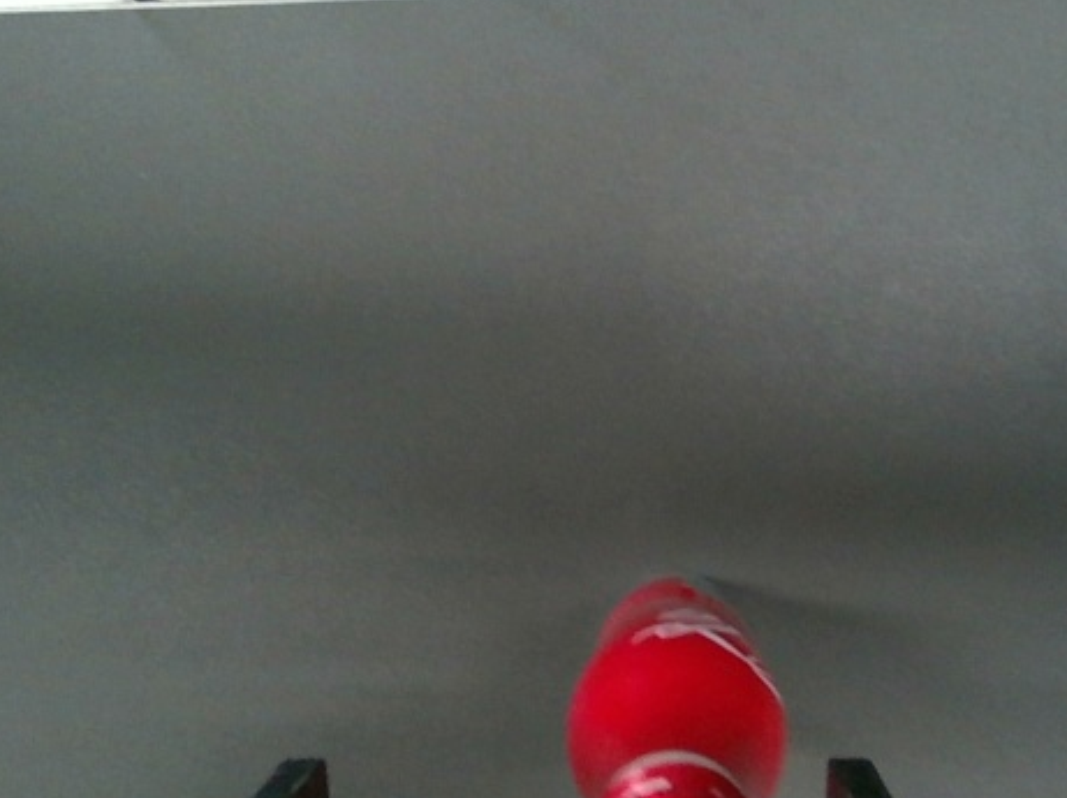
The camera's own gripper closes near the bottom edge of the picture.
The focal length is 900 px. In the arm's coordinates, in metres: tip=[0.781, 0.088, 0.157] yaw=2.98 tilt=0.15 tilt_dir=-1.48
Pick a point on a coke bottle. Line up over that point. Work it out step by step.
Coke bottle: at (677, 729)
Where the gripper would land: (578, 749)
Error right in the picture ≈ 0.019 m
Error up in the picture ≈ 0.007 m
Picture right, in the arm's axes = (cos(yaw), sin(yaw)) = (cos(2.98), sin(2.98)) = (-0.987, 0.161)
Picture up, in the arm's axes = (-sin(yaw), cos(yaw)) = (-0.161, -0.987)
Move = error right * picture right + error up * picture up = 0.019 * (-0.987, 0.161) + 0.007 * (-0.161, -0.987) = (-0.020, -0.004) m
Target = tip + move = (0.781, 0.088) + (-0.020, -0.004) = (0.761, 0.084) m
Length of the move = sqrt((-0.020)^2 + (-0.004)^2) = 0.02040 m
Already lined up (within 0.02 m)? 0.02040 >= 0.02, so no
